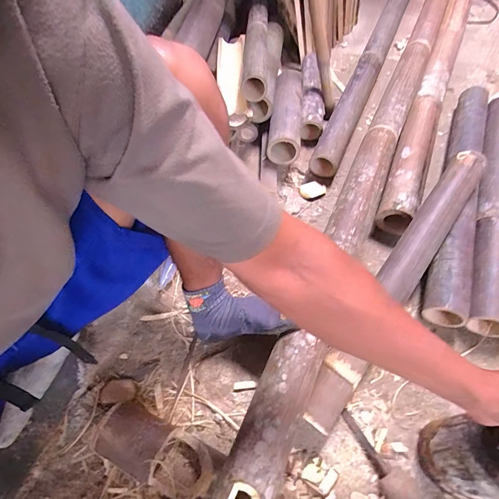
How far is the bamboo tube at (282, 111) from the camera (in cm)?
84.6
